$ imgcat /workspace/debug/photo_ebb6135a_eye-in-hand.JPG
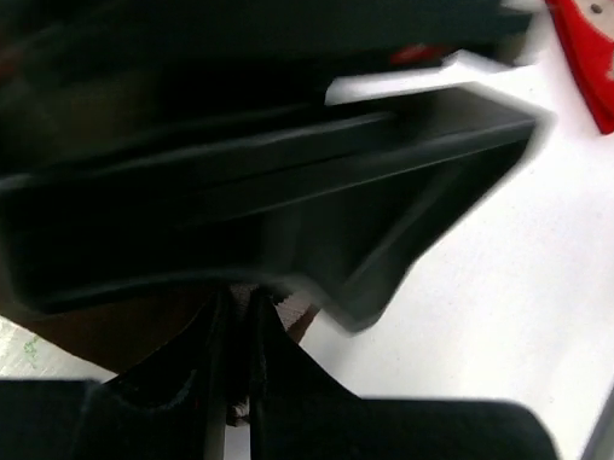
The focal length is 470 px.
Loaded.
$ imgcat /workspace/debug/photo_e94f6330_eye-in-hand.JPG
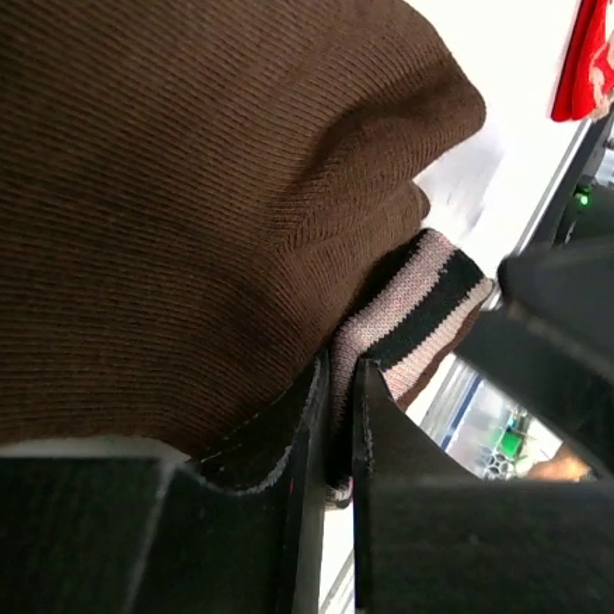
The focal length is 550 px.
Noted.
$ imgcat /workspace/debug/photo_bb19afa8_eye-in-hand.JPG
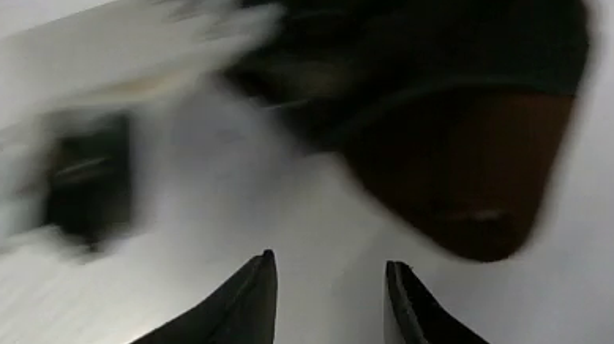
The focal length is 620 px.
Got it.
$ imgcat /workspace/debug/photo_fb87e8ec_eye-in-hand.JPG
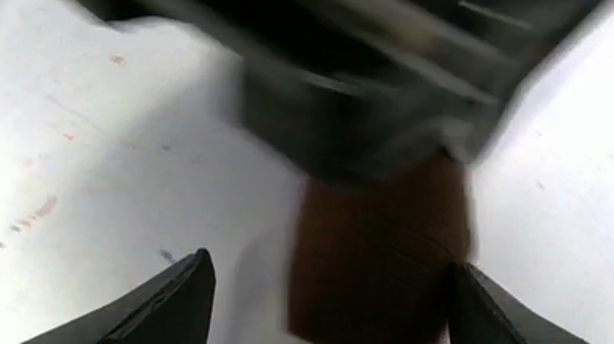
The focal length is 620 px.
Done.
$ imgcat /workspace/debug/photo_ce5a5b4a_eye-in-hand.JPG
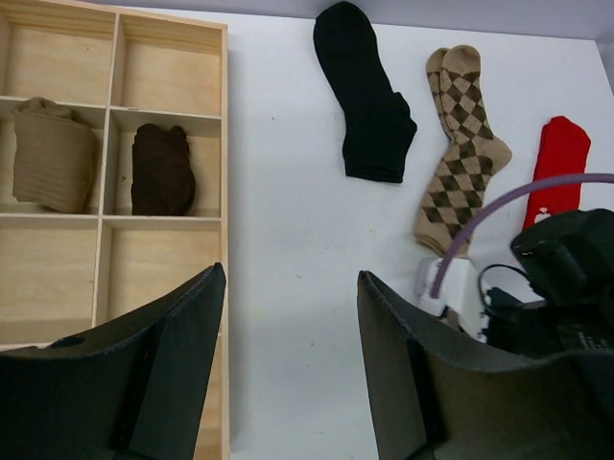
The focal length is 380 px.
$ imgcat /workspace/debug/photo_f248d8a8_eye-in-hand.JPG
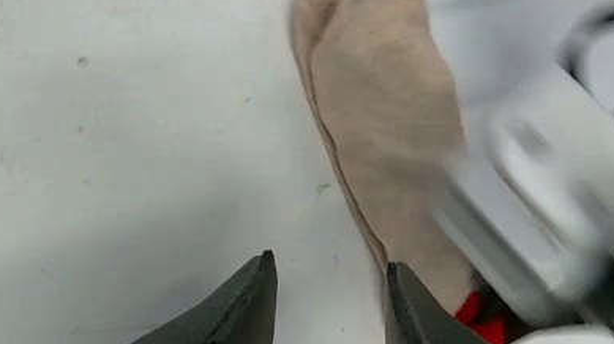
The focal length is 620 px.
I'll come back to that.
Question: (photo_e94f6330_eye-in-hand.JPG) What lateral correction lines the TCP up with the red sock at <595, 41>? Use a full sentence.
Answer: To be in line with the red sock at <595, 41>, the fingertips should slide 114 mm to the right.

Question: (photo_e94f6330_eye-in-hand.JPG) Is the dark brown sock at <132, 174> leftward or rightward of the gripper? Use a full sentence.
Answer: Horizontally, the dark brown sock at <132, 174> is offset from the gripper to the left.

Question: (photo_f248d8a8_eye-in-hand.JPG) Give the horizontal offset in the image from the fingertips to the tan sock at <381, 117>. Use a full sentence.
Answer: Compared with the fingertips, the tan sock at <381, 117> sits off to the side by 16 mm to the right.

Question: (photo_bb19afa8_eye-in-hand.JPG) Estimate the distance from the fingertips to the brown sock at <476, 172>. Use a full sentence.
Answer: From the fingertips, the distance to the brown sock at <476, 172> comes to 78 mm.

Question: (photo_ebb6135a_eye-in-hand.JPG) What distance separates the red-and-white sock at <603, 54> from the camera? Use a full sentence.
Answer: The red-and-white sock at <603, 54> has a depth from the camera of 228 mm.

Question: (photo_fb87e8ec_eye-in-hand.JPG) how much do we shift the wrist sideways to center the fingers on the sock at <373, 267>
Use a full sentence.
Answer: For the fingers to line up with the sock at <373, 267>, the hand should shift 10 mm to the right.

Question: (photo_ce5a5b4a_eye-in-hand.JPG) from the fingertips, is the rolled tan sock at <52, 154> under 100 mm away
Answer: no

